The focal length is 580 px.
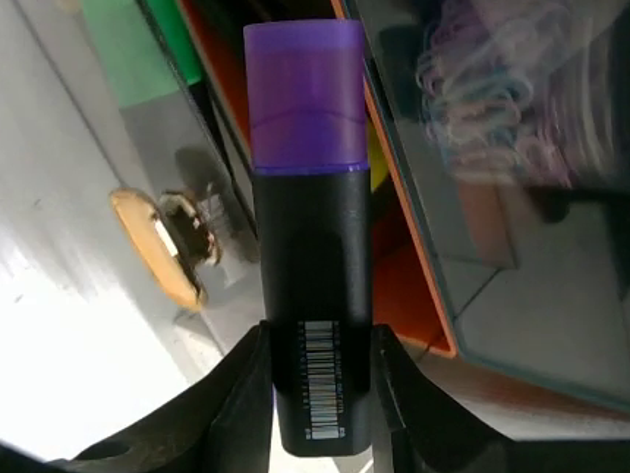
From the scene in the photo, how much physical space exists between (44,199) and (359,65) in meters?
0.18

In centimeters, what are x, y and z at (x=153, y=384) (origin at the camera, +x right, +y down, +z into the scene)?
(-8.2, 7.6, 29.6)

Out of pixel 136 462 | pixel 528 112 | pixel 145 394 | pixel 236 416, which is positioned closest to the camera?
pixel 136 462

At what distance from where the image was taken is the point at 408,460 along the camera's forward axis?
0.07 m

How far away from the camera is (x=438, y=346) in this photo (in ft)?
0.67

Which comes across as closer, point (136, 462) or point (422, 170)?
point (136, 462)

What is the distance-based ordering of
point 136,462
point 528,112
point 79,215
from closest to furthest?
point 136,462, point 528,112, point 79,215

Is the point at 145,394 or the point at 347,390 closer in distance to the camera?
the point at 347,390

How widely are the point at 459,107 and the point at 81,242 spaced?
0.620ft

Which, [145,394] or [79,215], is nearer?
[79,215]

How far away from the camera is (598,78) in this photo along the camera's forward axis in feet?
0.38

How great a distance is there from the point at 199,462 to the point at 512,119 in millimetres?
104

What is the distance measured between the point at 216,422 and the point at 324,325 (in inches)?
1.99

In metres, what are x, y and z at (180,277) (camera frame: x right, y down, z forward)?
(-0.036, 0.011, 0.157)

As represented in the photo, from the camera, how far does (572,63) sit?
0.12m

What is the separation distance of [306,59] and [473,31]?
39 millimetres

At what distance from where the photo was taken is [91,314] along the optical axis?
0.27 m

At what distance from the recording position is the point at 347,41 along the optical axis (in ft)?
0.40

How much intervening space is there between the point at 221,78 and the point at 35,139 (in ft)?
0.33

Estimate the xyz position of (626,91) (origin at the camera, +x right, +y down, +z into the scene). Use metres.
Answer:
(0.062, -0.029, 0.112)

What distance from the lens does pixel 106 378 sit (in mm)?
279

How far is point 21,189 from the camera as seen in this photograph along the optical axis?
0.25 meters

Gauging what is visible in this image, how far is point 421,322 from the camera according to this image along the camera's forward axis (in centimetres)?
21.1
